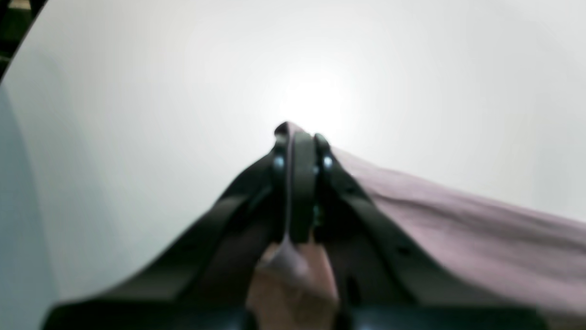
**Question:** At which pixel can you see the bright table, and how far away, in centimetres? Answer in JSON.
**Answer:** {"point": [127, 110], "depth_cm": 22.1}

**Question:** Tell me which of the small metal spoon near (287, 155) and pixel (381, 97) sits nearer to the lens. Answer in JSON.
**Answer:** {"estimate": null}

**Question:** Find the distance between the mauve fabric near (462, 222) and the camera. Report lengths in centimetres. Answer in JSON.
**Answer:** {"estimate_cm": 18.5}

